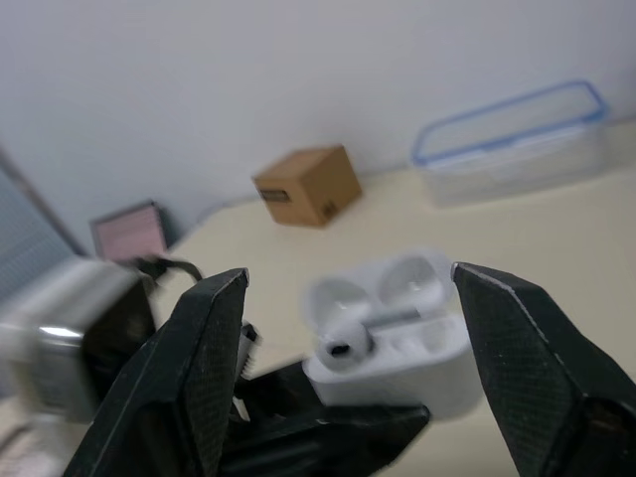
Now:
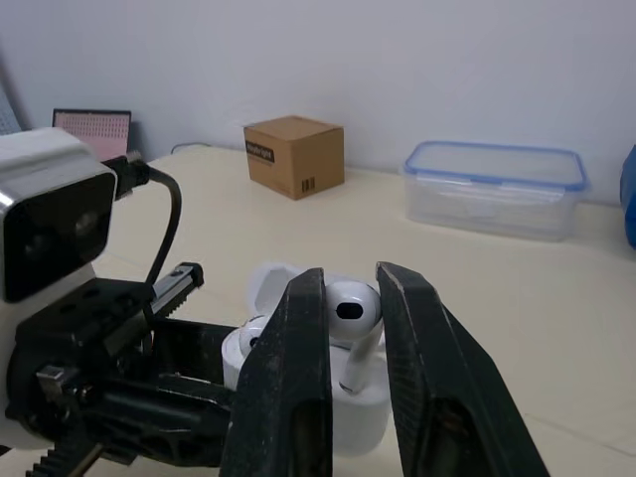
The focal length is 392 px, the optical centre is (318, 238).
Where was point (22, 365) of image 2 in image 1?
out of view
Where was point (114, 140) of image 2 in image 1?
[149, 232]
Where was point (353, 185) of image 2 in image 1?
[371, 194]
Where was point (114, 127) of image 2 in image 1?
[145, 221]
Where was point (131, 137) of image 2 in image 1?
[164, 221]
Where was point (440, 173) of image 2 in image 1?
[450, 154]
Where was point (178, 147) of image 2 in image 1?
[202, 215]
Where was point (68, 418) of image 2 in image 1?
out of view
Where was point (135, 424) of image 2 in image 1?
on the gripper
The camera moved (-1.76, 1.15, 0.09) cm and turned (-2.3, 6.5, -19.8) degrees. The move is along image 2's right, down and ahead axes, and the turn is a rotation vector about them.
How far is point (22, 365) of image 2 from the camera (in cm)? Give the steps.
Same point in image 1: out of view, so can't triangulate
Estimated depth ≈ 13.1 cm
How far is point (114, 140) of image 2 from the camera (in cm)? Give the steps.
Same point in image 1: (149, 232)
Lens distortion: small
Corrected for the turn = (149, 232) rotated by (2.3, -6.5, 19.8) degrees = (109, 147)
Disparity in y = 147 - 140 = 7 px, too small to triangulate
Estimated depth ≈ 103.0 cm
